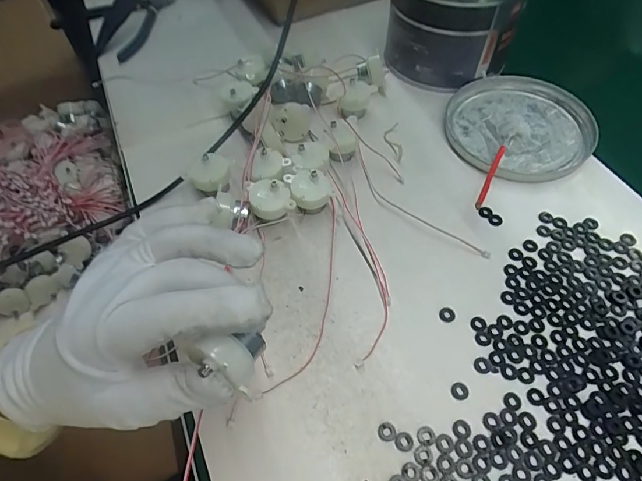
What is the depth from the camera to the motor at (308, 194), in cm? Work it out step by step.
Edges: (311, 169), (311, 213)
True span across the line of sight ≈ 3.6 cm
Span in the image = 213 - 169 = 44 px
Focal length ≈ 410 px
Depth = focal length × true span / span in the image = 410 × 3.6 / 44 = 33.5 cm
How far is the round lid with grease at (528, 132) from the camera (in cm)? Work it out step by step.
Edges: (444, 129), (598, 129)
True span across the line of sight ≈ 14.5 cm
Span in the image = 598 - 444 = 154 px
Depth = focal length × true span / span in the image = 410 × 14.5 / 154 = 38.6 cm
